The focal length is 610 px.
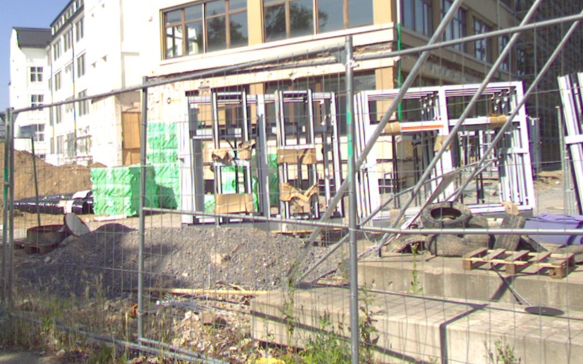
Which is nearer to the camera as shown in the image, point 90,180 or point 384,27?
point 90,180

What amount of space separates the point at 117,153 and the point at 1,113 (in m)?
37.4

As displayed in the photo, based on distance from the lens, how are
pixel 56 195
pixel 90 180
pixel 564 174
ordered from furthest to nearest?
pixel 90 180 > pixel 56 195 > pixel 564 174

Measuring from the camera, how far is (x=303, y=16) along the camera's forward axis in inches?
1413

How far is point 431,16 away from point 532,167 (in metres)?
20.0

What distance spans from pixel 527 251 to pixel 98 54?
41.6 meters

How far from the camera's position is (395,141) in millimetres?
11304

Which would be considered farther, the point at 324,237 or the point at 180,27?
the point at 180,27

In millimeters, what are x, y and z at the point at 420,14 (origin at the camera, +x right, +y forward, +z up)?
(6520, 32702, 8476)

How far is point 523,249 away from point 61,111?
7394 cm

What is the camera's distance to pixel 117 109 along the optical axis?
4122cm

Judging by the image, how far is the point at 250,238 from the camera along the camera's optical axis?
26.0ft

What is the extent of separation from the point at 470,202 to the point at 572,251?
4.51m

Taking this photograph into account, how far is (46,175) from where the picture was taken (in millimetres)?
19543

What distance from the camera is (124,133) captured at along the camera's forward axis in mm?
41632

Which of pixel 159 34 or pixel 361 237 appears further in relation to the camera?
pixel 159 34

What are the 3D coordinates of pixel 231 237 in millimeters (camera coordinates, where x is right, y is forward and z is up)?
(-788, 7948, -708)

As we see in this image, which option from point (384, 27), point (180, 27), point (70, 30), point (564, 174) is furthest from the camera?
point (70, 30)

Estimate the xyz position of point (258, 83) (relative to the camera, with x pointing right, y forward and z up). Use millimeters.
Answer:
(-1508, 27050, 4268)

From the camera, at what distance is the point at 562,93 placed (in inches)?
378

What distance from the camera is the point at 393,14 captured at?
24410mm

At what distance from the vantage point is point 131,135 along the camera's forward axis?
4192cm

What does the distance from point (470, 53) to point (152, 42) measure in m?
17.1
